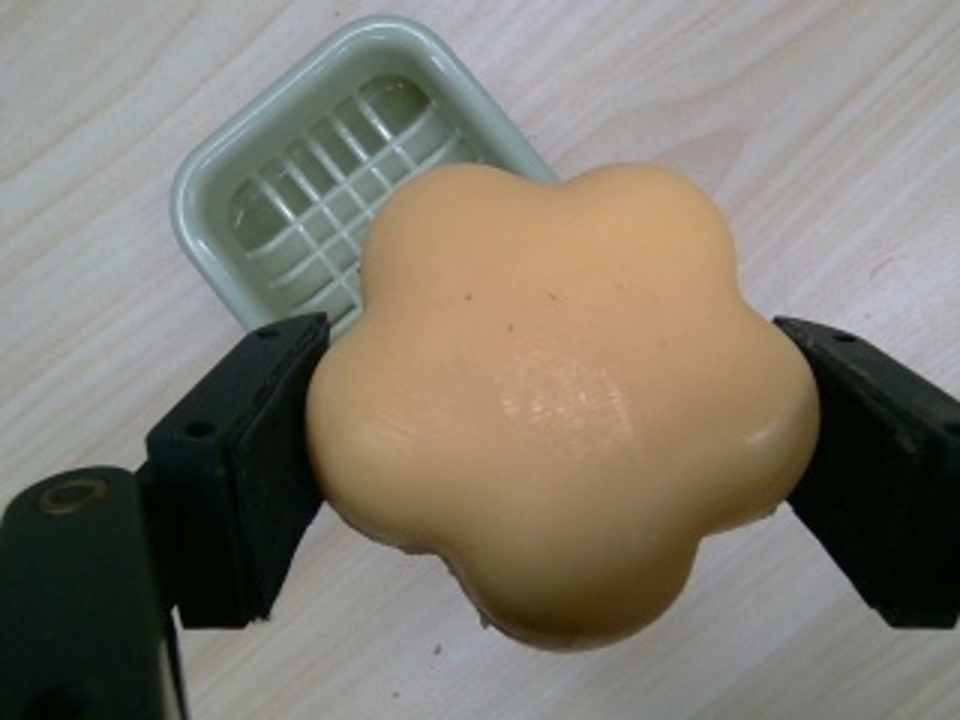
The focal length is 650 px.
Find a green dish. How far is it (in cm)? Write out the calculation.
Pixel: (265, 172)
Opposite edges: (208, 283), (476, 81)
Size in the image = sqrt((476 - 208)^2 + (283 - 81)^2) = 336 px
True size: about 8.6 cm
Distance from the camera = focal length * true size / size in the image = 650 * 8.6 / 336 = 16.6 cm
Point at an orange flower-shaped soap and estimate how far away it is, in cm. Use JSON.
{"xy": [562, 397], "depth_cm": 6.9}
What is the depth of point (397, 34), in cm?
16.4
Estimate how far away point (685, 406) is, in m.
0.070
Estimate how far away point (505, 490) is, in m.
0.067
